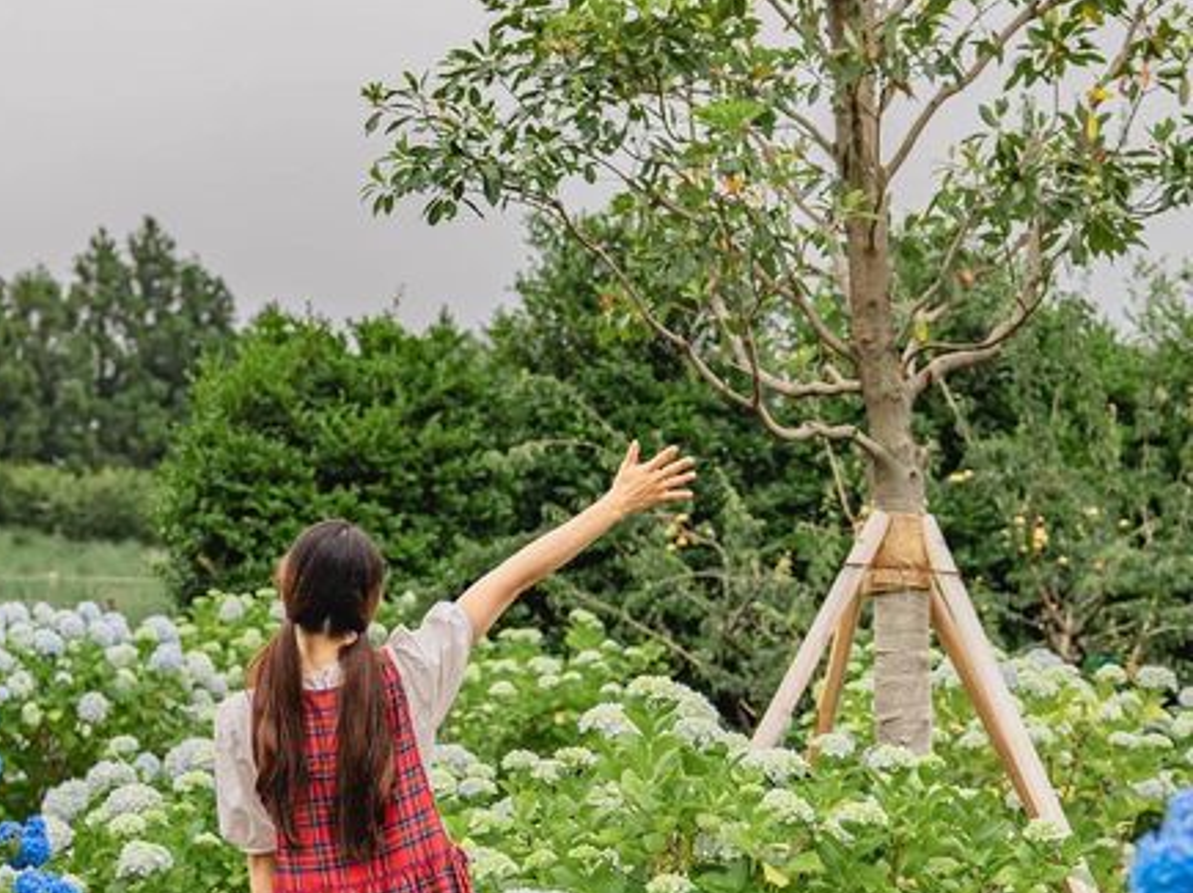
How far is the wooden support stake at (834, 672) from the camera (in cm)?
509.8
